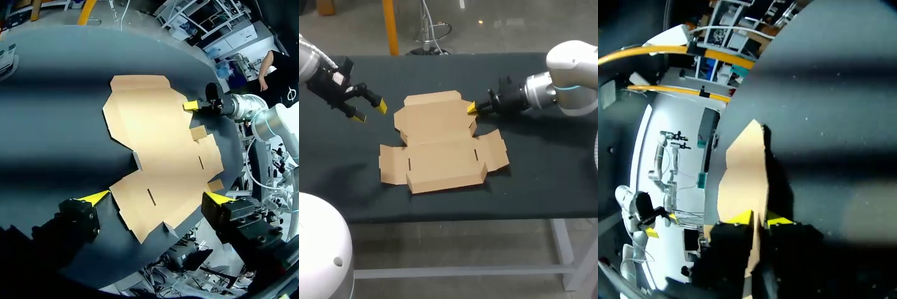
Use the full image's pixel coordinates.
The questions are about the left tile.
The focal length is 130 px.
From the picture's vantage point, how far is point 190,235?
1.253 meters

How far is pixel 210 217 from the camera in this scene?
0.282 ft

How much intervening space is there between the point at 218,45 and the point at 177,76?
12.842 ft

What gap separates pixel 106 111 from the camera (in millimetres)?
244

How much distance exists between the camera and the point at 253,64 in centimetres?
277.9

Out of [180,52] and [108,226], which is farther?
[180,52]

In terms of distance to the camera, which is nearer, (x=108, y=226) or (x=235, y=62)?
(x=108, y=226)

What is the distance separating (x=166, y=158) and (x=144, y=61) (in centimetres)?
29.7

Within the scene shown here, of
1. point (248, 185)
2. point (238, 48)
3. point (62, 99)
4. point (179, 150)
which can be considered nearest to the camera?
point (62, 99)

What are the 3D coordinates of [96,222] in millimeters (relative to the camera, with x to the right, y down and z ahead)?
(-38, 52, 77)

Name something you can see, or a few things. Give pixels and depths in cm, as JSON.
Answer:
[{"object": "box", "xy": [163, 143], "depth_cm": 31.2}]

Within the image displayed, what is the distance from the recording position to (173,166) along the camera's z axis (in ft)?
1.042

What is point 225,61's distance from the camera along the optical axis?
2.731 metres

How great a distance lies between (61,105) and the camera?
0.646ft

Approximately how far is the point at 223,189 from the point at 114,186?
0.436m

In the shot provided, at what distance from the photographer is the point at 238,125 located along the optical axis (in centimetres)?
197.0

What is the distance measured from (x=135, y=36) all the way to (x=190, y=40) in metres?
3.203

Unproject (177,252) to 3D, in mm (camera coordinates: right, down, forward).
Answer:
(222, 878, 842)
